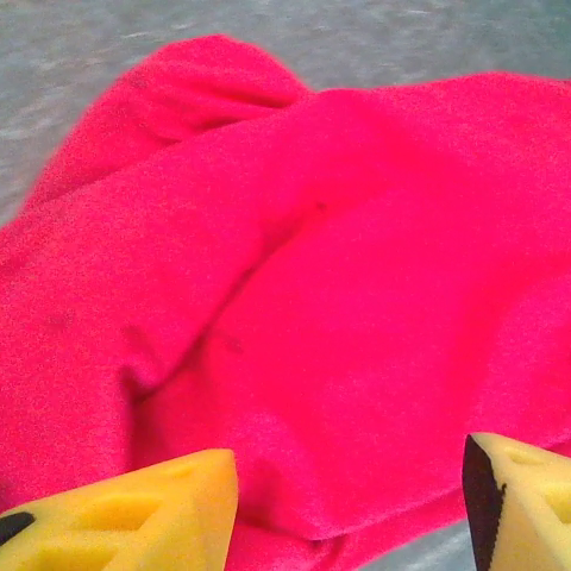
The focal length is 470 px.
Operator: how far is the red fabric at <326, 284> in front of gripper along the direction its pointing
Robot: Depth-wise, along the approach, the red fabric at <326, 284> lies in front of the fingers by 0.139 m.
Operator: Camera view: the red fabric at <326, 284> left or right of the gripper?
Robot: With respect to the fingers, the red fabric at <326, 284> is located on the left.
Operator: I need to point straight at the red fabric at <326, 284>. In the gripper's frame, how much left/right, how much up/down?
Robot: Aligning the claw with the red fabric at <326, 284> in the gripper's frame takes 0.011 m to the left and 0.028 m down.
